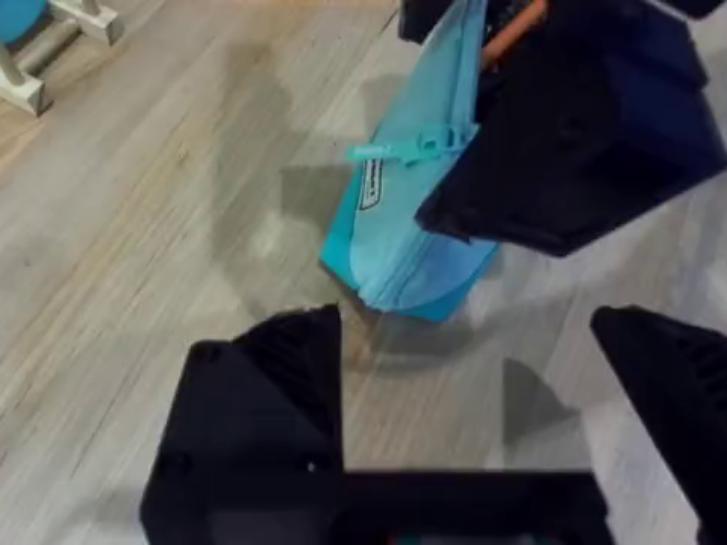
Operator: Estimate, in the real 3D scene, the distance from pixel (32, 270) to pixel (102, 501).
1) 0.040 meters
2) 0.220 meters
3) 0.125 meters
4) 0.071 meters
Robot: 3
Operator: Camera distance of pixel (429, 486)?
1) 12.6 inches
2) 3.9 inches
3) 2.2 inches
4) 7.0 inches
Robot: 2
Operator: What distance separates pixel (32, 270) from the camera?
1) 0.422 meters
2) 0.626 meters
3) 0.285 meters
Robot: 3
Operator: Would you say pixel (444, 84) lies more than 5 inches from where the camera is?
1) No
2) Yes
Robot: 2
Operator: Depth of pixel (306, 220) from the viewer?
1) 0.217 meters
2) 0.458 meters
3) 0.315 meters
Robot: 3
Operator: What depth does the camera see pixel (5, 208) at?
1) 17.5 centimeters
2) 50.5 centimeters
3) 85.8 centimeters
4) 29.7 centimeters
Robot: 4
